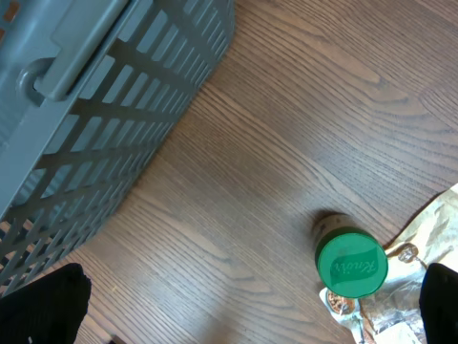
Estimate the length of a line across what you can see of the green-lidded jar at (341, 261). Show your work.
Real size ≈ 6.4 cm
Endpoints: (322, 281), (369, 235)
Size in the image = sqrt((369 - 322)^2 + (281 - 235)^2) = 66 px
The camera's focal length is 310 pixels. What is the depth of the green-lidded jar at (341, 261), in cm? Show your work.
Depth = focal length * real size / size in the image = 310 * 6.4 / 66 = 30.1 cm
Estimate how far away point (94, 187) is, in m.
0.26
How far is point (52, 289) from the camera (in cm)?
7.9
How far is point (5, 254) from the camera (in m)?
0.19
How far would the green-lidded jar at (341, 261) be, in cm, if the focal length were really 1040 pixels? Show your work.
Depth = focal length * real size / size in the image = 1040 * 6.4 / 66 = 100.8 cm
